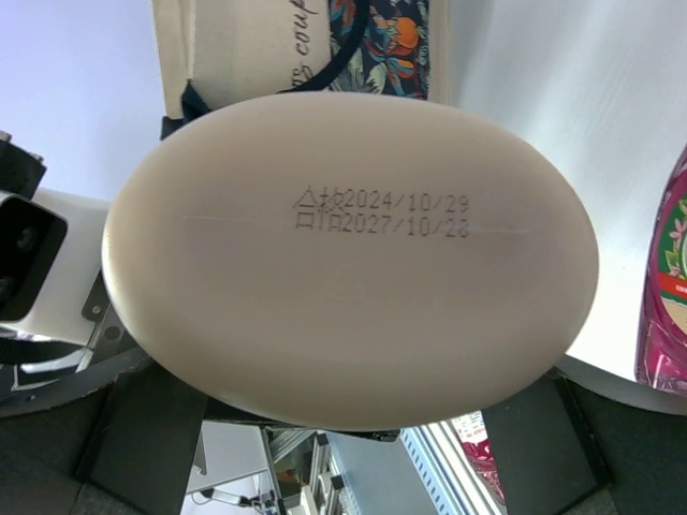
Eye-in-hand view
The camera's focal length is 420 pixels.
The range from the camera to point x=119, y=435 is 81 mm.
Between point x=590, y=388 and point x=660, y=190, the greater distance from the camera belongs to point x=660, y=190.
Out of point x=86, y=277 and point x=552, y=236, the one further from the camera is point x=86, y=277.
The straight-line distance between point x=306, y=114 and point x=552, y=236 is 50 mm.
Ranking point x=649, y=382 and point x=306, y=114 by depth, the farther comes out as point x=649, y=382.
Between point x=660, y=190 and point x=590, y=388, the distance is 227 mm.
